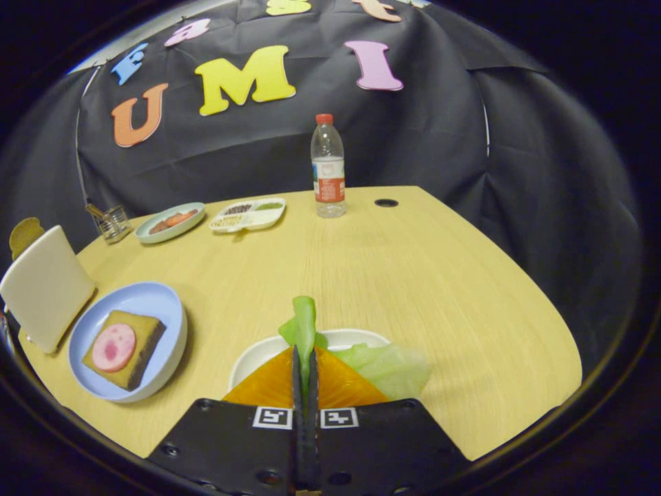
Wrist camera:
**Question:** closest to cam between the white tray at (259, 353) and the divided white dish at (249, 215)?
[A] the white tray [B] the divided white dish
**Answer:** [A] the white tray

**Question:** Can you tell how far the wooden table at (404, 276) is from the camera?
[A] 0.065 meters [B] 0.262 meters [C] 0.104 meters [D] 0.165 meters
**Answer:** [B] 0.262 meters

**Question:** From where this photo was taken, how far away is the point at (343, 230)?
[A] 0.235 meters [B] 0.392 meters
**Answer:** [B] 0.392 meters

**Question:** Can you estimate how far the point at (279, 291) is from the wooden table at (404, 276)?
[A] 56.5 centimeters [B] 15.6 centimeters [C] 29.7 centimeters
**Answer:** [B] 15.6 centimeters

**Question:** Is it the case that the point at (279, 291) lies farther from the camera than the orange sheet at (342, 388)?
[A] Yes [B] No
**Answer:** [A] Yes

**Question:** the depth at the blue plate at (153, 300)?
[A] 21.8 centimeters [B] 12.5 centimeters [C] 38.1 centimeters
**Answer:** [A] 21.8 centimeters

